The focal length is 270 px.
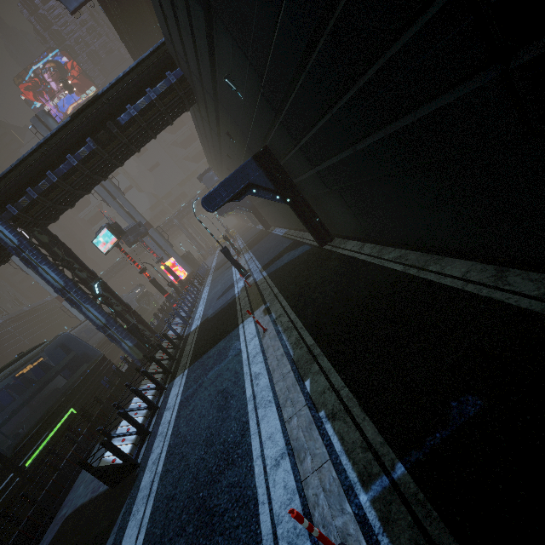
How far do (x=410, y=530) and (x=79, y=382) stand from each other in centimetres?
1709

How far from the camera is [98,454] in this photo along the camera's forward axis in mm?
10547

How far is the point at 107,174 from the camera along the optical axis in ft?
54.5

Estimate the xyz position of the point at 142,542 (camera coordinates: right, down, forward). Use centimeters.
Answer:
(-255, 529, 534)

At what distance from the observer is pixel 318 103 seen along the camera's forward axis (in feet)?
19.7

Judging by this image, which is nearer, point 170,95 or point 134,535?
point 134,535

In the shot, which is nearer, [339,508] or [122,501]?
[339,508]

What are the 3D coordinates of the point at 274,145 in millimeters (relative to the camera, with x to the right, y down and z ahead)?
(81, -4829, 10336)

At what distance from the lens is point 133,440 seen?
8570 millimetres

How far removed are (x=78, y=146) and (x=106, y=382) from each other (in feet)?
42.3

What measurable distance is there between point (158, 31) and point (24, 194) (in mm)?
24121

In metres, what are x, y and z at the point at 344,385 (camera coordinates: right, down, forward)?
(1.35, 2.12, 5.11)

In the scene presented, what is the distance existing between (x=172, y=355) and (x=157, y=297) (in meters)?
47.9

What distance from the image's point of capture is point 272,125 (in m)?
9.35

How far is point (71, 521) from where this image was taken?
7.83m

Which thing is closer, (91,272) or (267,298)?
(267,298)

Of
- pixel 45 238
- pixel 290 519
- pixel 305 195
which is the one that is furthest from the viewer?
pixel 45 238

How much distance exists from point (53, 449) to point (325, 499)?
12464 mm

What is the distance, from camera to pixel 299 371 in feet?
21.0

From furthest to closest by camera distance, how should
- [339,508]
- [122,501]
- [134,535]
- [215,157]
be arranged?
[215,157] > [122,501] > [134,535] > [339,508]

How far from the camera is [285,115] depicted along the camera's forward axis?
25.5 ft

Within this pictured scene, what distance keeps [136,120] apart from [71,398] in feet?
48.6

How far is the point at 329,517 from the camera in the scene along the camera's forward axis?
3500mm
